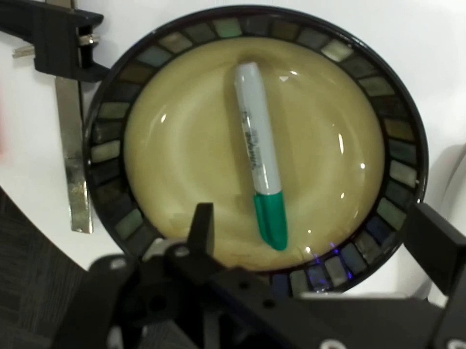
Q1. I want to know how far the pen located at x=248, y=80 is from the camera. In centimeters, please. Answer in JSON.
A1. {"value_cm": 21.8}

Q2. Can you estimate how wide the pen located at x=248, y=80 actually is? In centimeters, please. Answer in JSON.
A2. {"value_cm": 1.7}

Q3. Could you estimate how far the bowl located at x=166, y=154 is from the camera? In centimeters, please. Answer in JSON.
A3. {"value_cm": 24.9}

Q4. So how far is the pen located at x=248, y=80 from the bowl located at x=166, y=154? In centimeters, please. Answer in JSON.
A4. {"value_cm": 7.8}

